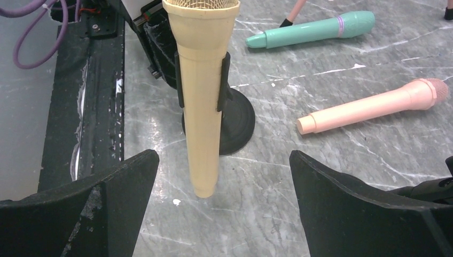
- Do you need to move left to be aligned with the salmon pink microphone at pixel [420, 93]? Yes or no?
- no
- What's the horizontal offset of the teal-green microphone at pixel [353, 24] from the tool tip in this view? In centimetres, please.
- 22.4 cm to the right or so.
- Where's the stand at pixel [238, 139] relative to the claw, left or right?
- The stand at pixel [238, 139]? right.
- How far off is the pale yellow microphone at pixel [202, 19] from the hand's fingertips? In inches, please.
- 3.3 in in a straight line.
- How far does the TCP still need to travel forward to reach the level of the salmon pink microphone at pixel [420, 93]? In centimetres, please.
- It's 18.0 cm.
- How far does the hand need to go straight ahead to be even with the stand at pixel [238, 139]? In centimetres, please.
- 13.0 cm in the pointing direction.
